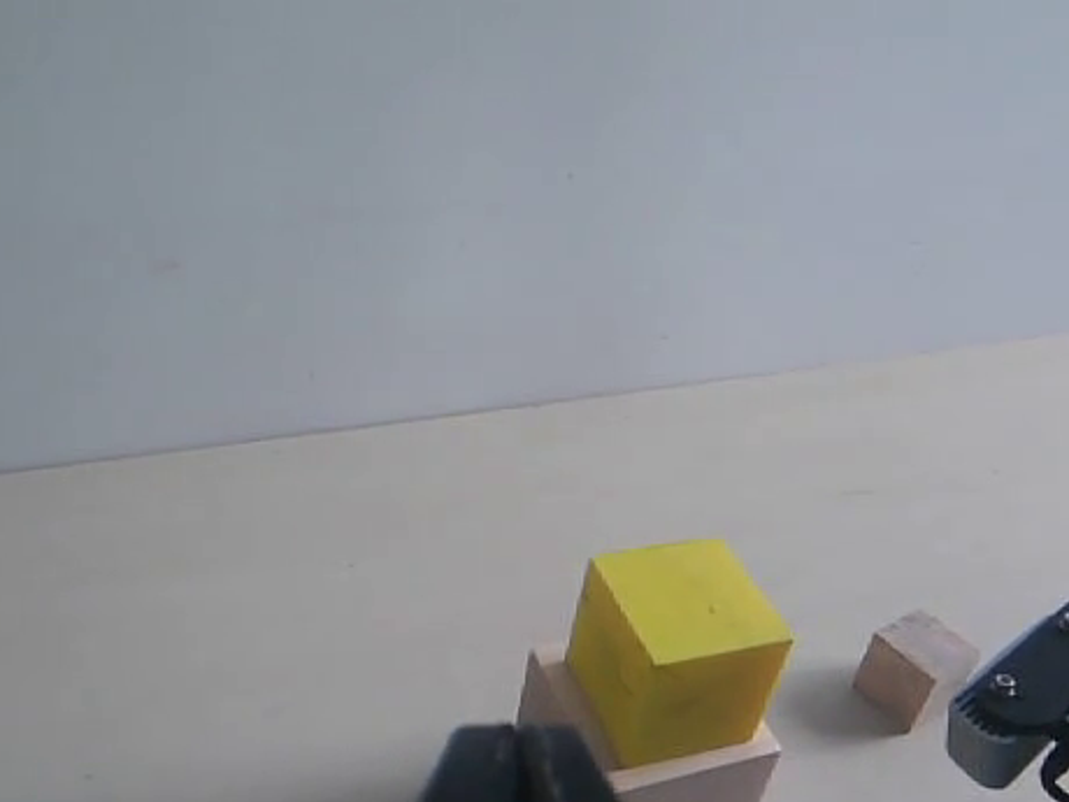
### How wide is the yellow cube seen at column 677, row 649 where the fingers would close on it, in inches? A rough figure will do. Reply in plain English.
The yellow cube seen at column 677, row 649 is roughly 4 in across.

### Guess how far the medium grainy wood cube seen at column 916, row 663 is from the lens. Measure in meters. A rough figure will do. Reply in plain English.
Seen from the camera, the medium grainy wood cube seen at column 916, row 663 lies at a depth of 0.57 m.

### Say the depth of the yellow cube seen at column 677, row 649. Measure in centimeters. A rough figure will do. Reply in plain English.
The z-distance from the camera to the yellow cube seen at column 677, row 649 is 42 cm.

